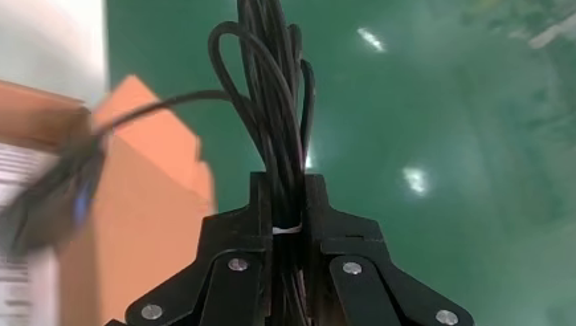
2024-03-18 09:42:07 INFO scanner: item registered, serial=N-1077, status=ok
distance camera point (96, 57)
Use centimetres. 43.3 centimeters.
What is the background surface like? A shiny green surface
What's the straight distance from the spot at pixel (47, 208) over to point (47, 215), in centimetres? 0.4 centimeters.
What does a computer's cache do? It keeps frequently used data close at hand so it can be accessed faster.
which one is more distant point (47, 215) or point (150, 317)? Point (47, 215).
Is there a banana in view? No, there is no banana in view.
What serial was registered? N-1077
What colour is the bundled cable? Black
